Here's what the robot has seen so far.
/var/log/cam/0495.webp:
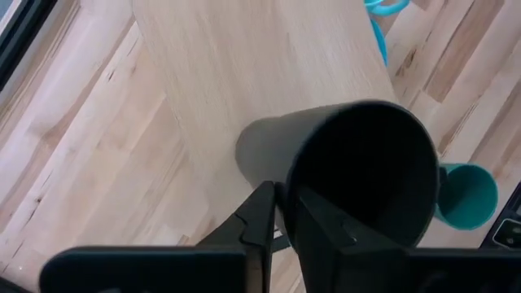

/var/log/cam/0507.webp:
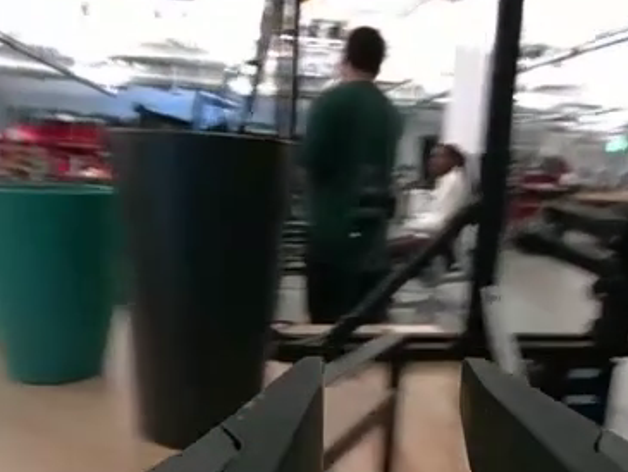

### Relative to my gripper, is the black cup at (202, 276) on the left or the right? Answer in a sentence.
In this image, the black cup at (202, 276) sits on the gripper's left.

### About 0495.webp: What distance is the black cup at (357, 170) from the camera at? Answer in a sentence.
The camera's distance to the black cup at (357, 170) comes out to 14.2cm.

